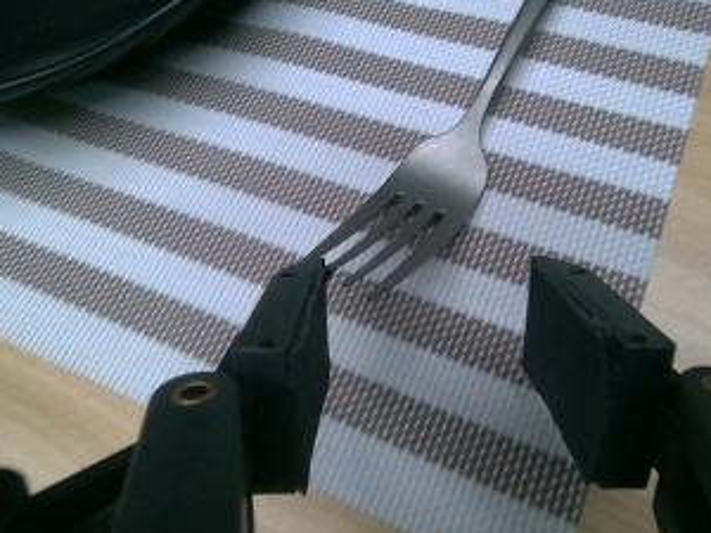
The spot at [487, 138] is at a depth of 13.8 centimeters.
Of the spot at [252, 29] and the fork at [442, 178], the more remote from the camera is the spot at [252, 29].
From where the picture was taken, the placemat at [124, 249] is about 14.3 centimeters away.
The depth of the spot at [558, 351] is 8.2 centimeters.
